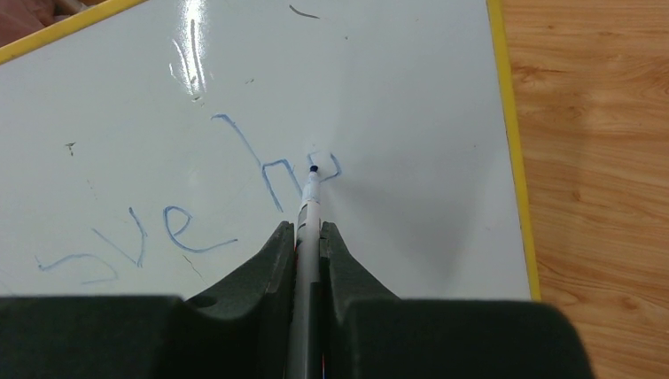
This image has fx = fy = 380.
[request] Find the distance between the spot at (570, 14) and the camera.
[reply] 35.9 cm
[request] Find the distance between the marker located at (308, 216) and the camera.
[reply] 14.6 cm
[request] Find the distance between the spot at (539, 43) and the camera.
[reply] 35.8 cm
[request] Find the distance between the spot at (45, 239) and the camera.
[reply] 21.0 cm
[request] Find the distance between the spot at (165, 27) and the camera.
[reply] 15.5 cm
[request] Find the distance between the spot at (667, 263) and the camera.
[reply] 27.3 cm
